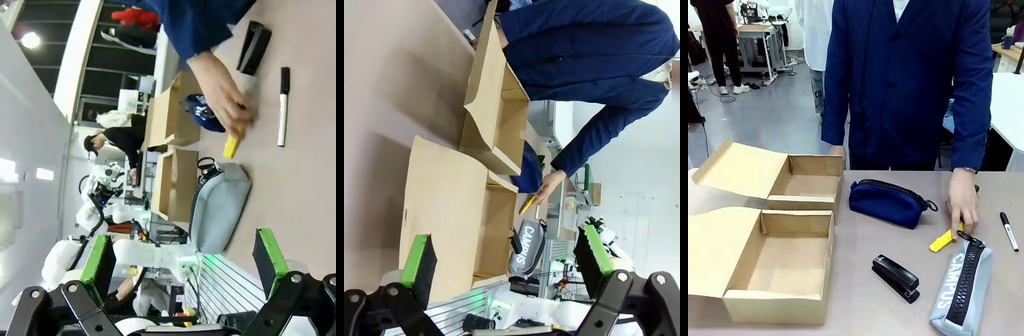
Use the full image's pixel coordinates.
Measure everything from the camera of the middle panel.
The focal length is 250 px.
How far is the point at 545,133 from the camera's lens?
160.0 cm

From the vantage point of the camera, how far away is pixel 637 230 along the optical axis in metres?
3.190

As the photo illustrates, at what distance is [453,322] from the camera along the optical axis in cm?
75.7

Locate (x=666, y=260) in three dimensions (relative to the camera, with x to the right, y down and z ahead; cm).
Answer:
(215.8, 124.3, 288.7)

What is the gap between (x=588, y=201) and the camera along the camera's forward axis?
2.592m

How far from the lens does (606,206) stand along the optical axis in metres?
3.467

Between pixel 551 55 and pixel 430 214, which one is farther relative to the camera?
pixel 551 55

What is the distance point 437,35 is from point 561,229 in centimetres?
194.2

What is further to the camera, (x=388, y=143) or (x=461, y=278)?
(x=461, y=278)

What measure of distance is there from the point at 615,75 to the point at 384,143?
685mm

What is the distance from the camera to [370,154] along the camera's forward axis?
0.342m

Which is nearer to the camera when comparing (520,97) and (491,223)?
(491,223)

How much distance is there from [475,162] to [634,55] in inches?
22.88

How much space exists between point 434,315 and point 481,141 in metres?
0.560

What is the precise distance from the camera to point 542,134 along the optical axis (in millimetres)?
1633

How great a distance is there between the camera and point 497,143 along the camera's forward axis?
737 millimetres

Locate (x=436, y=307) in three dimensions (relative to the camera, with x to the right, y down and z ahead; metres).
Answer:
(-0.230, 0.435, 0.682)

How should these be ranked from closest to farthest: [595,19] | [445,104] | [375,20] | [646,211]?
[375,20] < [445,104] < [595,19] < [646,211]

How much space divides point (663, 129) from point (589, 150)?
2.737m

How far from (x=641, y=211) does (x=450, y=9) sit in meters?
3.345

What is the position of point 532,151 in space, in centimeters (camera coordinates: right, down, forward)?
(6.8, -5.4, 82.7)

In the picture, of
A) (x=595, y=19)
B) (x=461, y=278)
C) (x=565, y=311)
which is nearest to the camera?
(x=461, y=278)

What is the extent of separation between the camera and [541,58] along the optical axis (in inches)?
29.52
